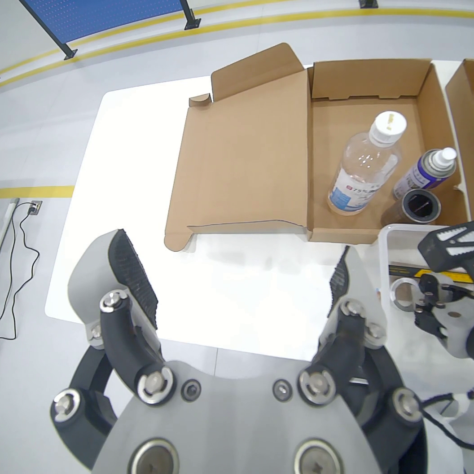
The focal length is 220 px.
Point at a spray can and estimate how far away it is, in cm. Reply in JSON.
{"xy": [426, 174], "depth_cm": 27.6}
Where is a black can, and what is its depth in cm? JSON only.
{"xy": [421, 207], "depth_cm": 29.5}
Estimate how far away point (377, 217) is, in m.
0.360
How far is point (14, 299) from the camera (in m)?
1.388
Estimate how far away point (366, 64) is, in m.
0.362
